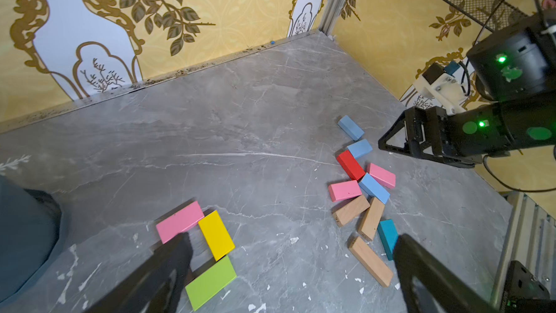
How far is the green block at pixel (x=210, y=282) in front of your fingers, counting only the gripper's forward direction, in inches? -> 3.9 in.
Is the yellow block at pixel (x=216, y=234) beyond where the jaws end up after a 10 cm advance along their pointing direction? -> Yes.
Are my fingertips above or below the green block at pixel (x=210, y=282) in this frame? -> Above.
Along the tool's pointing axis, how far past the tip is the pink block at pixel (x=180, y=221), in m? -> 0.153 m.
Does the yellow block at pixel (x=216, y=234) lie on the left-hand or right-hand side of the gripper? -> Left.
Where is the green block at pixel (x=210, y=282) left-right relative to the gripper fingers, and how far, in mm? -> Left by 105 mm.
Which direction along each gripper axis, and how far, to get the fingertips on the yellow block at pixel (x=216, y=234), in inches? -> Left by 4.2 in, down by 7.4 in, forward by 5.8 in.
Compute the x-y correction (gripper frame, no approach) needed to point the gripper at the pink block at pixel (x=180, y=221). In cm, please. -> Left by 16.0 cm, down by 16.9 cm.
